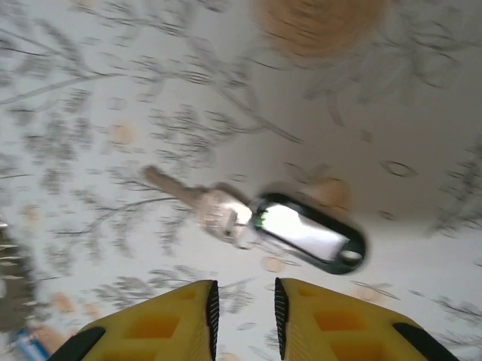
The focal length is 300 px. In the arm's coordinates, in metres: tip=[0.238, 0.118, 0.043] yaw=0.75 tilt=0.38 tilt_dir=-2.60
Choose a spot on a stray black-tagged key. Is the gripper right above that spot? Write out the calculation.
Stray black-tagged key: at (301, 229)
Where the gripper would land: (275, 239)
Gap right in the picture: about 0.010 m
Gap up in the picture: about 0.007 m
Picture right, in the arm's axes = (cos(yaw), sin(yaw)) = (cos(0.75), sin(0.75)) = (0.732, 0.682)
Picture up, in the arm's axes = (-sin(yaw), cos(yaw)) = (-0.682, 0.732)
Move = gap right * picture right + gap up * picture up = 0.010 * (0.732, 0.682) + 0.007 * (-0.682, 0.732) = (0.003, 0.012) m
Goal = tip + move = (0.238, 0.118) + (0.003, 0.012) = (0.241, 0.130) m
Distance to move = sqrt(0.003^2 + 0.012^2) = 0.012 m
Lined up (within 0.02 m)? 0.012 < 0.02, so yes
